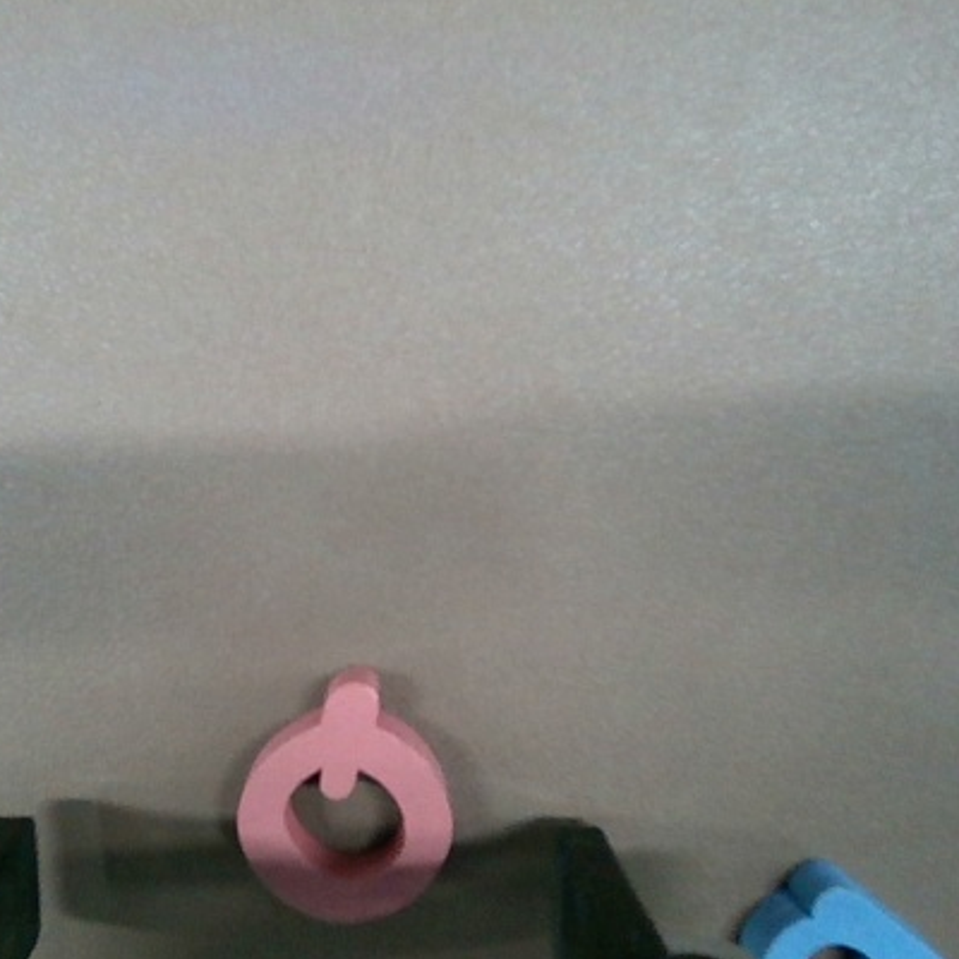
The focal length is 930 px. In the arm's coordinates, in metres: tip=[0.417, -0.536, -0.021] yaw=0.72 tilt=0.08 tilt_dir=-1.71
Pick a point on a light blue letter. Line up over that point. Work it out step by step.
Light blue letter: pixel (852, 957)
Spot straight below the gripper: (296, 874)
Offset right in the image ≈ 0.089 m
Offset up in the image ≈ -0.003 m
Image right, in the arm's axes = (cos(yaw), sin(yaw)) = (cos(0.72), sin(0.72)) = (0.752, 0.659)
Image up, in the arm's axes = (-sin(yaw), cos(yaw)) = (-0.659, 0.752)
Move = offset right · image right + offset up · image up = 0.089 · (0.752, 0.659) + (-0.003) · (-0.659, 0.752) = (0.069, 0.056) m
New position = tip + move = (0.417, -0.536) + (0.069, 0.056) = (0.486, -0.480) m
Distance to move = √(0.069² + 0.056²) = 0.089 m
Lined up to begin with (within 0.02 m)? 0.089 ≥ 0.02, so no
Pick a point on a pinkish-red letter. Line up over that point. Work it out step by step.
Pinkish-red letter: pixel (341, 816)
Spot straight below the gripper: (296, 874)
Offset right in the image ≈ 0.010 m
Offset up in the image ≈ 0.017 m
Image right, in the arm's axes = (cos(yaw), sin(yaw)) = (cos(0.72), sin(0.72)) = (0.752, 0.659)
Image up, in the arm's axes = (-sin(yaw), cos(yaw)) = (-0.659, 0.752)
Move = offset right · image right + offset up · image up = 0.010 · (0.752, 0.659) + 0.017 · (-0.659, 0.752) = (-0.004, 0.019) m
New position = tip + move = (0.417, -0.536) + (-0.004, 0.019) = (0.413, -0.517) m
Distance to move = √((-0.004)² + 0.019²) = 0.019 m
Lined up to begin with (within 0.02 m)? 0.019 < 0.02, so yes
